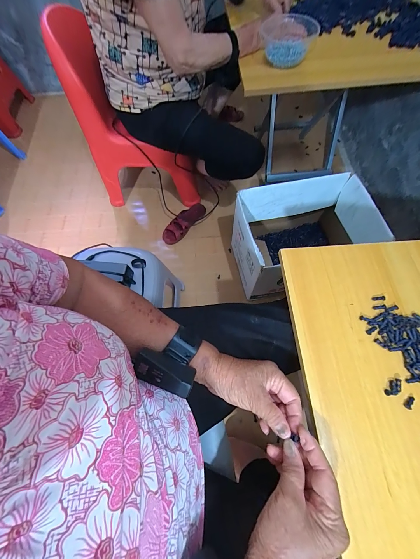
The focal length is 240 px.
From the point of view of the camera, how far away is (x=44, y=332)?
0.574ft

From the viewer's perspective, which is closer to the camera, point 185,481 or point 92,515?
point 92,515

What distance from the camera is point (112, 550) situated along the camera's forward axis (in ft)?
0.461

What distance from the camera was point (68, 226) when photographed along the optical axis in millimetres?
1063

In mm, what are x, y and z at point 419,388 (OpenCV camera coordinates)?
(270, 141, 303)

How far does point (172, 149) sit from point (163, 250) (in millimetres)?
386

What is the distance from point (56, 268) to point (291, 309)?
309 mm

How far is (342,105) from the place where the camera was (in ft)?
2.989

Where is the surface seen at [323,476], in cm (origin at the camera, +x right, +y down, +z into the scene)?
(11.6, 20.1, 24.0)

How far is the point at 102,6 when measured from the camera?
0.492 m

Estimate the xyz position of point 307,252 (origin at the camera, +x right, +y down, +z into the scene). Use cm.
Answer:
(16.1, -4.4, 39.0)

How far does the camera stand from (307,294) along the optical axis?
14.16 inches

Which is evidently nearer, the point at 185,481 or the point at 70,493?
the point at 70,493

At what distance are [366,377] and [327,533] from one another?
176mm

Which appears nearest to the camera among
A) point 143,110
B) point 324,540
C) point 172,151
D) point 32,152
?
point 324,540

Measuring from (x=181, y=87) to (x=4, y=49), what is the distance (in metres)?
1.087

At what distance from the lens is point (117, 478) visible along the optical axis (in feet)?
0.520

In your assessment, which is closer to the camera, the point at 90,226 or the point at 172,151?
the point at 172,151

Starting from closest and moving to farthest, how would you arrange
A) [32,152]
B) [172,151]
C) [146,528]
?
[146,528]
[172,151]
[32,152]

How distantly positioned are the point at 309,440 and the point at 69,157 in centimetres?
145.6

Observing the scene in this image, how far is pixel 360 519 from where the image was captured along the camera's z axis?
25.9cm

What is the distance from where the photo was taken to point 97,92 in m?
0.722

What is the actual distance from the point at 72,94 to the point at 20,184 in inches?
27.61
